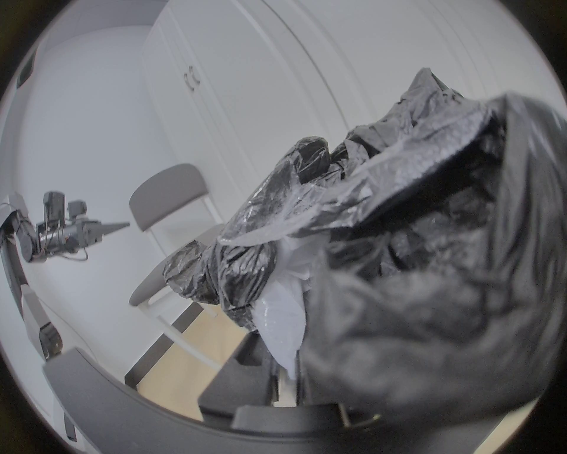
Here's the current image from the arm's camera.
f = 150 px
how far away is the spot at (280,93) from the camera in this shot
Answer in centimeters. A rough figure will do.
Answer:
~34 centimeters
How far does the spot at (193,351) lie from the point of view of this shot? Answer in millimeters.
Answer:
~386 millimeters
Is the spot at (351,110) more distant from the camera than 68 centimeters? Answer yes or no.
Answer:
No
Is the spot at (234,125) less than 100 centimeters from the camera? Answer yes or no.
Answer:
Yes
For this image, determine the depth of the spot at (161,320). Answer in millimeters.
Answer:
~345 millimeters
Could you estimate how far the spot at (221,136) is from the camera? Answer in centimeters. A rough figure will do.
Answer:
~51 centimeters
